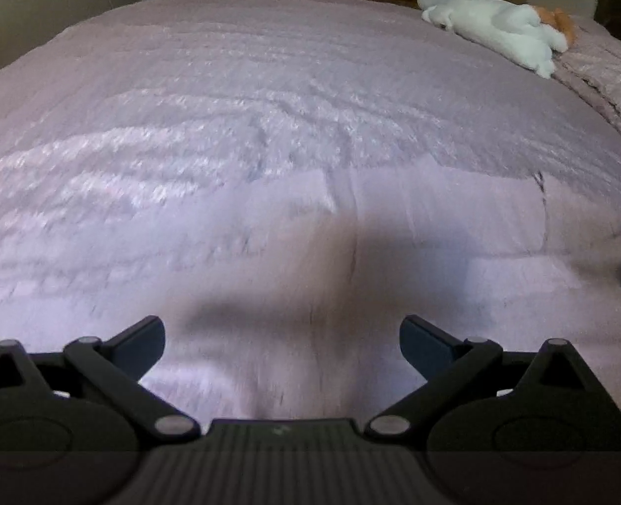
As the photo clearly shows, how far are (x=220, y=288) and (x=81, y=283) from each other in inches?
3.83

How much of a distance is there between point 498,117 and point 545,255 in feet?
0.978

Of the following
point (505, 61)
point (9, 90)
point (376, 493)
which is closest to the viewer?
point (376, 493)

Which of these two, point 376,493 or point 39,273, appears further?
point 39,273

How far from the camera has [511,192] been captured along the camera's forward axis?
34.8 centimetres

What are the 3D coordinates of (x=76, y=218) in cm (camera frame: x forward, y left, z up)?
(25.0, 18.5, 2.5)

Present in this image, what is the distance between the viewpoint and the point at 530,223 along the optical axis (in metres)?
0.317

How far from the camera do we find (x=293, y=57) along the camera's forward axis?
52.9cm

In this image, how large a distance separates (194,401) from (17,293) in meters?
0.150

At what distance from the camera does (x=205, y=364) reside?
7.63 inches

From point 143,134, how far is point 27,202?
0.446 ft

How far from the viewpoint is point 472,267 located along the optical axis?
263mm

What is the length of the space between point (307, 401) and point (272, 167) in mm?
209

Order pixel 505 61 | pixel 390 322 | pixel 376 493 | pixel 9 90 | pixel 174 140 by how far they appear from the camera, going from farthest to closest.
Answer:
pixel 505 61 → pixel 9 90 → pixel 174 140 → pixel 390 322 → pixel 376 493

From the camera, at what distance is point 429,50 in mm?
690

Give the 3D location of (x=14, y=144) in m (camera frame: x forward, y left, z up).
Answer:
(0.305, 0.333, 0.118)

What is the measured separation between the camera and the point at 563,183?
36.8 cm

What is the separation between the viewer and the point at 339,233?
27.2 centimetres

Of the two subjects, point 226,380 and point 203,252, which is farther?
point 203,252

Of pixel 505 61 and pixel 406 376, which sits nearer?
pixel 406 376

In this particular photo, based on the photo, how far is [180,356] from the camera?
0.638 feet

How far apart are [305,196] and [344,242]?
5.2 cm

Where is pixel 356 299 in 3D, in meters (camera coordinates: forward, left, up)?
(0.236, -0.030, -0.030)
